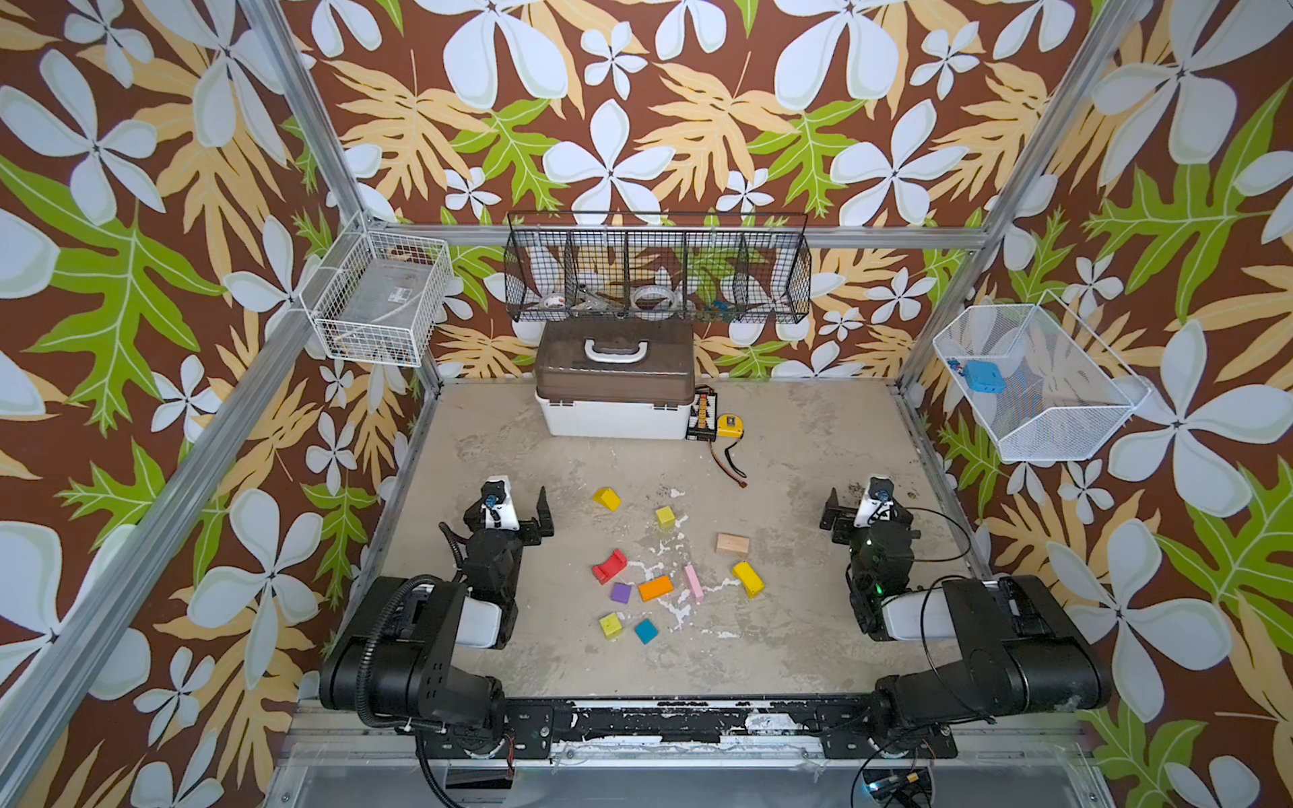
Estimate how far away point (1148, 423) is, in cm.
65.1
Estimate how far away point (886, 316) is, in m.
1.12
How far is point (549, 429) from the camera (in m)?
1.09
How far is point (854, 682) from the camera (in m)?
0.81
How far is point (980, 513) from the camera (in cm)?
100.3
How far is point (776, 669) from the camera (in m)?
0.82
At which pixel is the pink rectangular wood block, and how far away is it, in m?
(695, 591), 0.876 m
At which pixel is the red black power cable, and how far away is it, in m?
(737, 472), 1.056 m
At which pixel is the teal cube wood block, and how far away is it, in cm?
(646, 631), 85.5 cm
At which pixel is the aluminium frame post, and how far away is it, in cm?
(1009, 215), 90.5 cm
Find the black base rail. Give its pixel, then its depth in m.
(832, 728), 0.756 m
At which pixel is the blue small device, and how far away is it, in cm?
(987, 376), 87.5 cm
